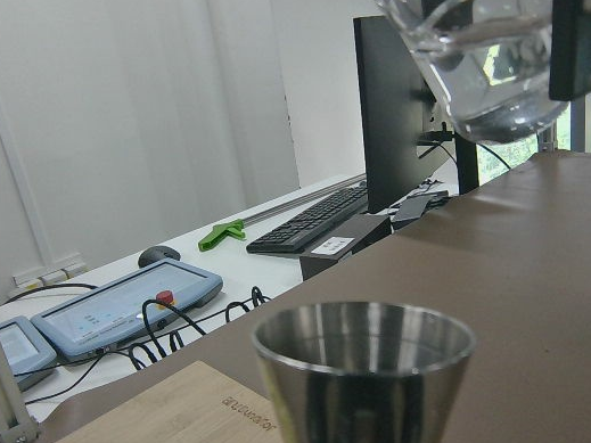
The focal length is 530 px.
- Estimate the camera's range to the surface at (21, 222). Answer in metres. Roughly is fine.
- 2.3 m
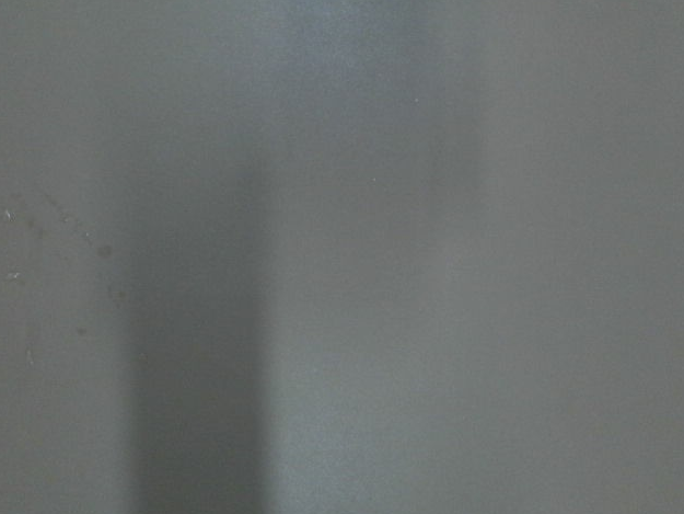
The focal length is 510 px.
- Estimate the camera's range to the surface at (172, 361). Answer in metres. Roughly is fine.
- 0.4 m
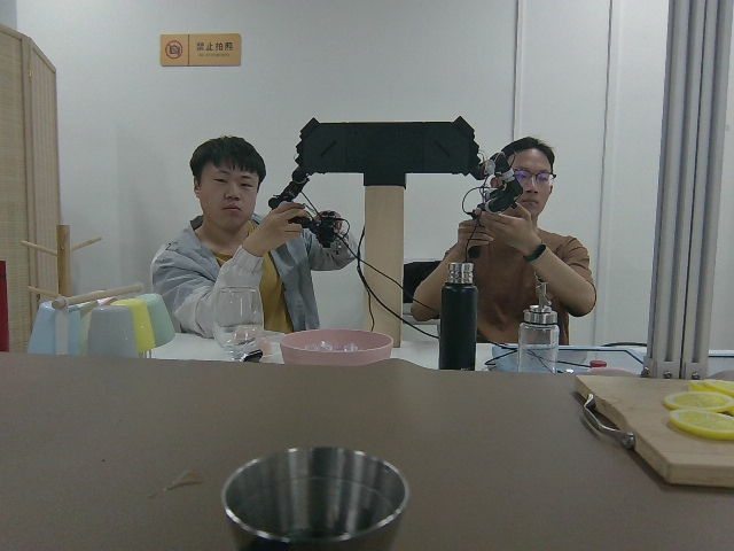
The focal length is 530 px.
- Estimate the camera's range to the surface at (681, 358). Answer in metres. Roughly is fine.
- 0.6 m
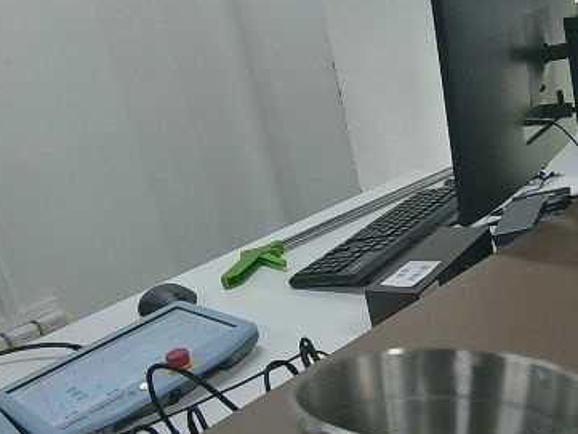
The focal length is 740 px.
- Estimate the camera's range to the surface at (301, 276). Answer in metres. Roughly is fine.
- 1.2 m
